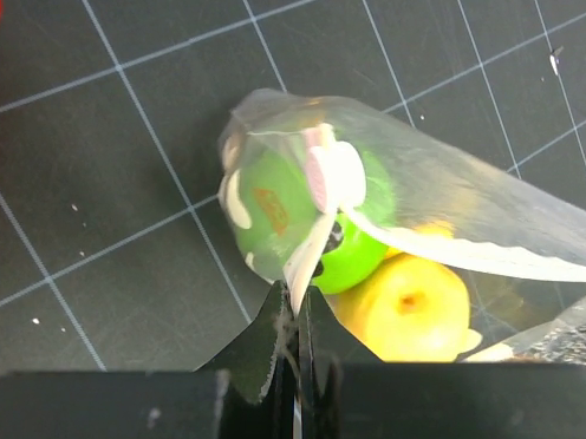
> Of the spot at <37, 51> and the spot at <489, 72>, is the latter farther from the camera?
yes
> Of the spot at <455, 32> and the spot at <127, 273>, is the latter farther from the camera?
no
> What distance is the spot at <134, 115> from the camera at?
about 327 mm
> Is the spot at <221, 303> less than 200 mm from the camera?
no
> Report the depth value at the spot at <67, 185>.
about 310 mm
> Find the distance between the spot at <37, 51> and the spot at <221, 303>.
about 210 mm
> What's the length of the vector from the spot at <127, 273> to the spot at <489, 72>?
about 384 mm
